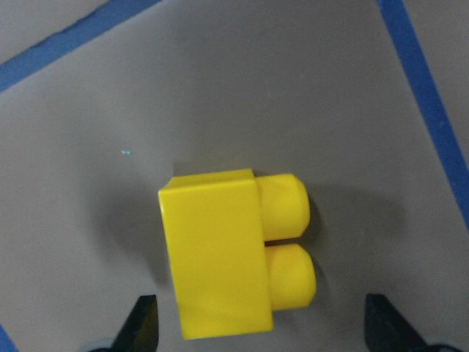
> Need the left-right offset of the yellow brick wrt the fingertips. Measure in inches. Count right as positive.
-0.6
> What's the end-effector-frame vertical offset between the gripper's line and the yellow brick (inches)? Positive means up.
+1.2
> Report the depth value at the yellow brick. Measure in inches.
5.3
